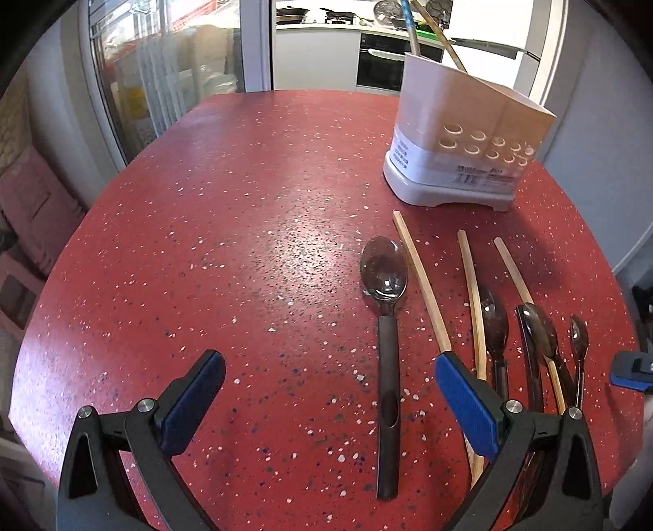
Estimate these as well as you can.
Operator: Quick one: depth of point (265, 261)?
(1) 29 cm
(2) 17 cm
(3) 87 cm
(4) 50 cm
Robot: 2
Operator: Quick one: depth of point (273, 359)?
(1) 8 cm
(2) 13 cm
(3) 5 cm
(4) 23 cm
Robot: 2
Operator: Quick one: depth of point (445, 141)?
(1) 8 cm
(2) 16 cm
(3) 23 cm
(4) 11 cm
Robot: 2
Operator: Quick one: depth of point (485, 135)?
(1) 8 cm
(2) 15 cm
Robot: 2
Operator: Quick one: depth of point (257, 412)?
(1) 12 cm
(2) 18 cm
Robot: 1
Operator: Quick one: depth of point (323, 79)?
(1) 148 cm
(2) 665 cm
(3) 70 cm
(4) 314 cm
Robot: 1
